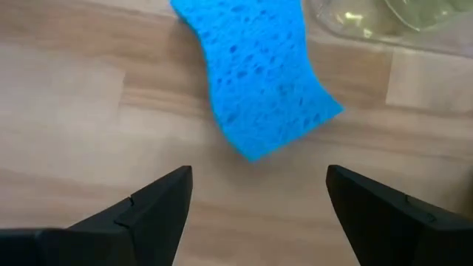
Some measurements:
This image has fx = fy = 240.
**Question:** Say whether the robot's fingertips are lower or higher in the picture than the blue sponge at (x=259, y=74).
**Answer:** lower

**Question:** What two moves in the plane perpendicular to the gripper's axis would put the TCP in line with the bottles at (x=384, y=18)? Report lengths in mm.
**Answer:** right: 84mm / up: 72mm

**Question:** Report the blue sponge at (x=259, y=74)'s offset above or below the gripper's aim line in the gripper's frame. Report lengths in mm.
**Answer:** up: 38mm

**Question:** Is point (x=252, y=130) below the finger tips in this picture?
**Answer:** no

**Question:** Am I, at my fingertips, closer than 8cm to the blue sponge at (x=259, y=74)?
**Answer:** yes

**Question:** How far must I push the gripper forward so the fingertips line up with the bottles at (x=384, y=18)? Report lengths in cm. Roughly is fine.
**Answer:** about 8cm

